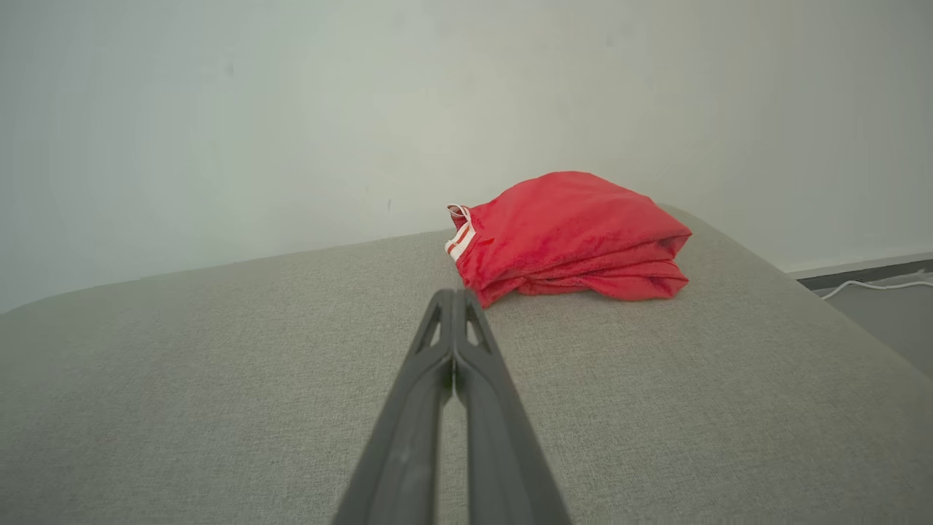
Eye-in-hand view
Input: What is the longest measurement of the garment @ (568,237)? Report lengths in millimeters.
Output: 210 mm.
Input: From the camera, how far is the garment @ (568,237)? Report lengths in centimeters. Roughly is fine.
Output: 31 cm.
